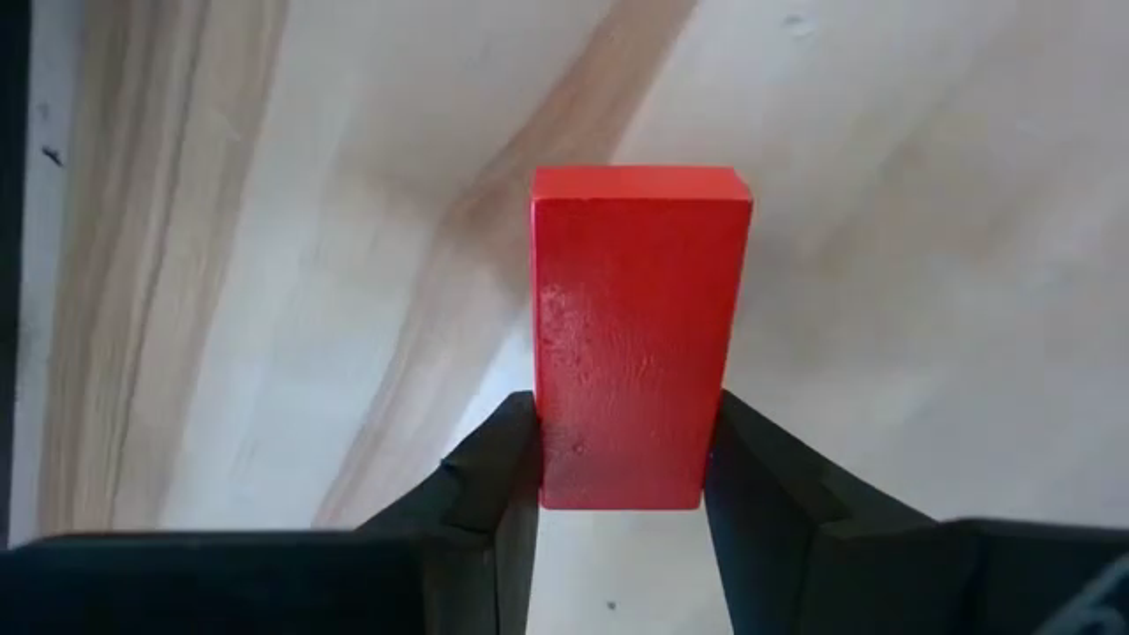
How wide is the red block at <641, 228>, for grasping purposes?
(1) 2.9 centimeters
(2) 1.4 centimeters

(1)

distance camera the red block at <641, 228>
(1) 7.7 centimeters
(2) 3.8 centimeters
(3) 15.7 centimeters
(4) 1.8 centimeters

(1)

